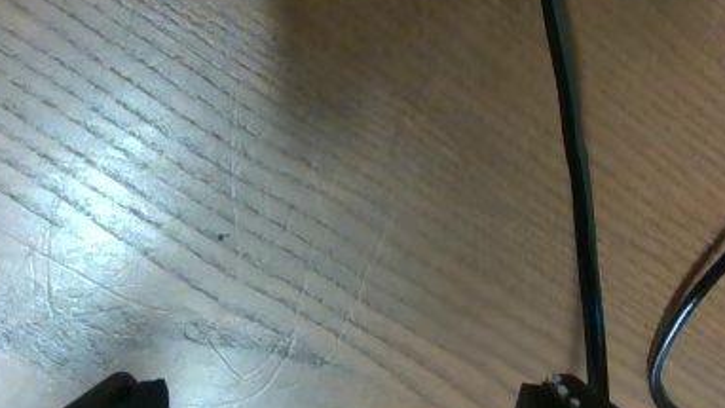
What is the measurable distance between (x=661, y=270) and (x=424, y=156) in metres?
0.091

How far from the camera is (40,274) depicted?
18.0 centimetres

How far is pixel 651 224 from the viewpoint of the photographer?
199mm

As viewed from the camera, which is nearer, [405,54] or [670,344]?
[405,54]

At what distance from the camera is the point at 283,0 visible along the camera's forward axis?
161 millimetres

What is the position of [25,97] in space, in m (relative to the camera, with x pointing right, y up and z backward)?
(-0.091, 0.029, -0.162)

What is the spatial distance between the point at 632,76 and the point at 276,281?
122mm

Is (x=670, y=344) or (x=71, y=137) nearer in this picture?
(x=71, y=137)

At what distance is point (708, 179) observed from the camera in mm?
195

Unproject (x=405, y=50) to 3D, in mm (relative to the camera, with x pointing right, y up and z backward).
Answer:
(12, 42, -169)

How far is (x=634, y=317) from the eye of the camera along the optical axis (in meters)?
0.211

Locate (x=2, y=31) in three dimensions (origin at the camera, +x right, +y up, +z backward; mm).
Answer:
(-93, 45, -155)

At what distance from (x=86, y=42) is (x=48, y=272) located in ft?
0.228

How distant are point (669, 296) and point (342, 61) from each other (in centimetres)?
13.5

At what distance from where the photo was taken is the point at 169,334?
0.192 meters

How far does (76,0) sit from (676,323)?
210 millimetres

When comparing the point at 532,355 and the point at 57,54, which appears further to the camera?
the point at 532,355

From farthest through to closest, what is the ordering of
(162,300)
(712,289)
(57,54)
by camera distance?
(712,289)
(162,300)
(57,54)

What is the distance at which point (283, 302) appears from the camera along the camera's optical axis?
19.3 cm

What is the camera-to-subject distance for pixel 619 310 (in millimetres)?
209

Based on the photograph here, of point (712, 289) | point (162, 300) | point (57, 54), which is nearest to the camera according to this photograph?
point (57, 54)

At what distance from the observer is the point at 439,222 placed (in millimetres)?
189
